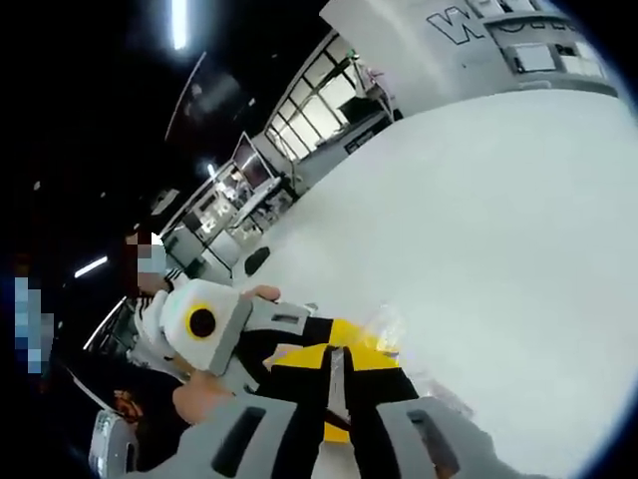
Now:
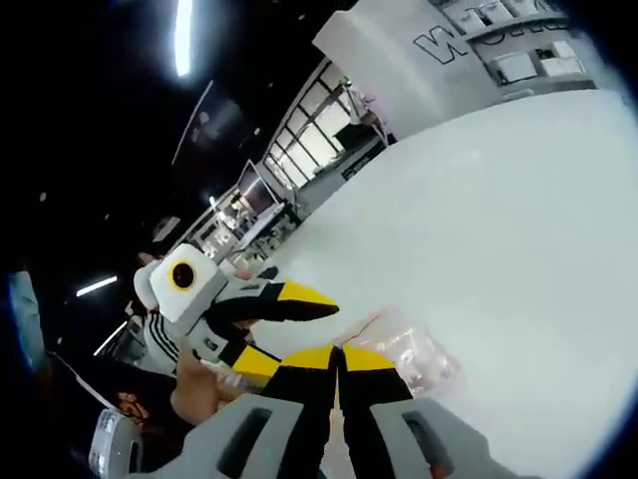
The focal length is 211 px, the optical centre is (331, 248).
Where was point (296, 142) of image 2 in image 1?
[299, 113]
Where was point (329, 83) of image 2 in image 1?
[335, 55]
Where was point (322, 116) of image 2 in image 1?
[327, 88]
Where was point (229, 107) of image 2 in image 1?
[224, 78]
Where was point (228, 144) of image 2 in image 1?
[223, 116]
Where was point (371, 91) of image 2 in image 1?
[378, 66]
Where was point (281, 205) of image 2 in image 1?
[277, 179]
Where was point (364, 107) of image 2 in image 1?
[371, 80]
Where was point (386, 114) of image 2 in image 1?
[393, 89]
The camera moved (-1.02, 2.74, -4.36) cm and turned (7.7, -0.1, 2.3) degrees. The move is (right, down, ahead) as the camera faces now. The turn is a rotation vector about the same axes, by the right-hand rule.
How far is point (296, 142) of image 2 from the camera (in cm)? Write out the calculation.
Match in image 1: (299, 113)
Lens distortion: too large to triangulate
Depth by eye: about 476.1 cm
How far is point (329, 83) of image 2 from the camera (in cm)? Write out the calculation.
Match in image 1: (335, 55)
Lens distortion: too large to triangulate
Depth by eye: about 303.7 cm
